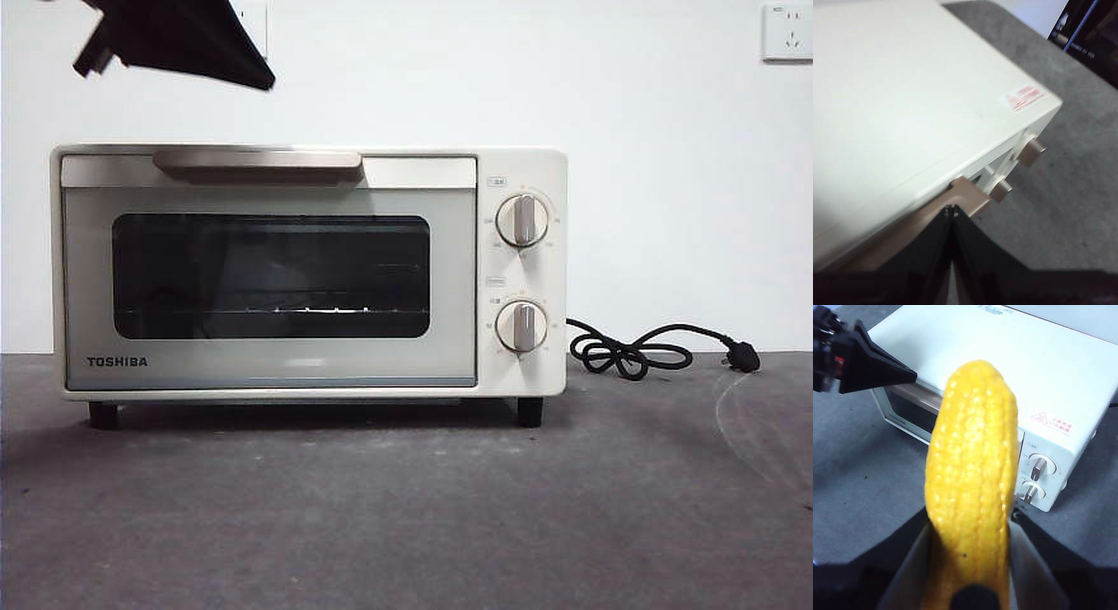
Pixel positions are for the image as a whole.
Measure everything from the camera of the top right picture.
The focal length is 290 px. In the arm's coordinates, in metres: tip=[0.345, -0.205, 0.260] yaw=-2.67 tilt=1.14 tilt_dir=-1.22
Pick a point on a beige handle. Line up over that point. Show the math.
Beige handle: at (966, 195)
Going straight down, the gripper lands at: (933, 266)
Gap right in the picture ≈ 0.021 m
Gap up in the picture ≈ 0.053 m
Picture right, in the arm's axes = (cos(yaw), sin(yaw)) = (cos(-2.67), sin(-2.67)) = (-0.891, -0.454)
Picture up, in the arm's axes = (-sin(yaw), cos(yaw)) = (0.454, -0.891)
Move = gap right × picture right + gap up × picture up = 0.021 × (-0.891, -0.454) + 0.053 × (0.454, -0.891) = (0.005, -0.057) m
New position = tip + move = (0.345, -0.205) + (0.005, -0.057) = (0.350, -0.262) m
Length of the move = √(0.005² + (-0.057)²) = 0.057 m
Already lined up (within 0.02 m)? 0.057 ≥ 0.02, so no
